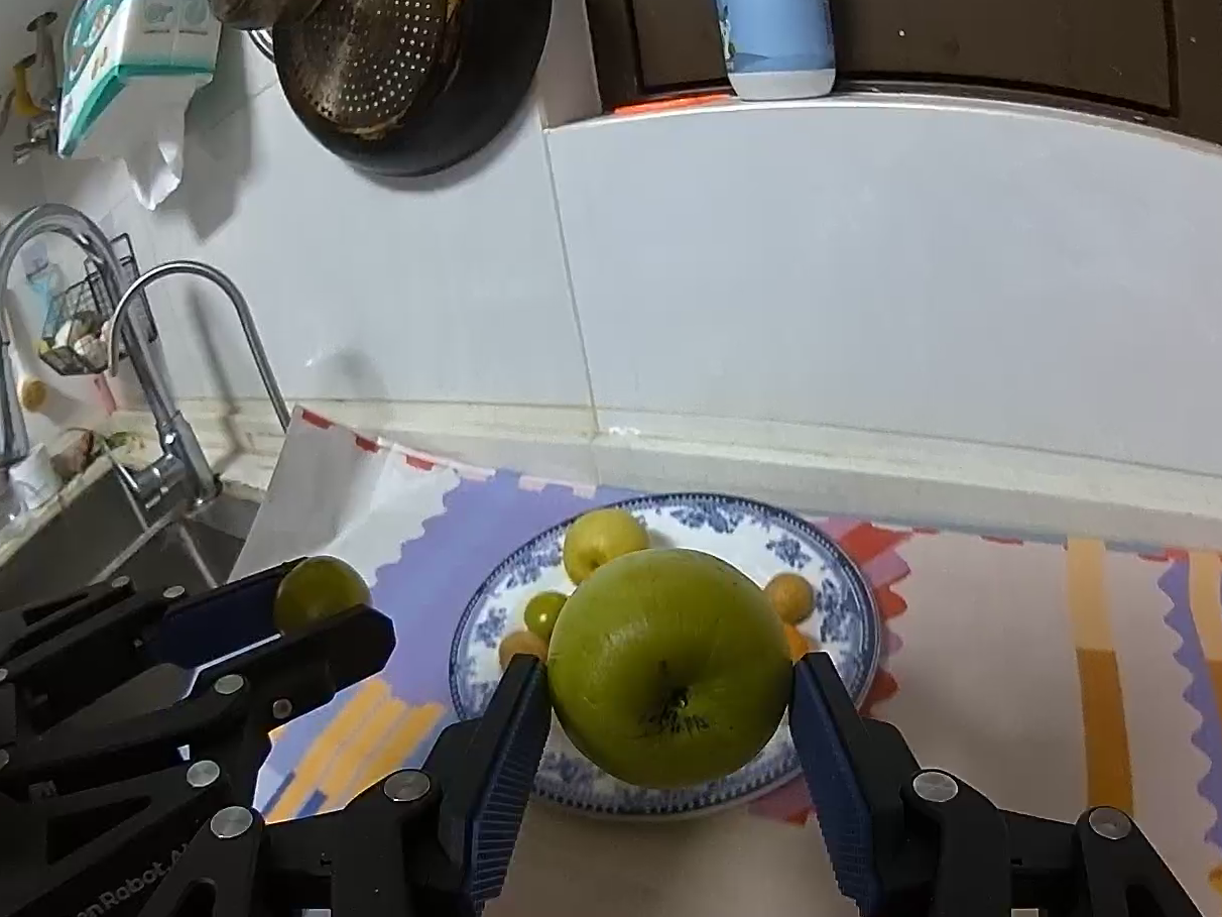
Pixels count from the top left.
depth reading for the large green apple = 11 cm
the large green apple width estimate = 5 cm
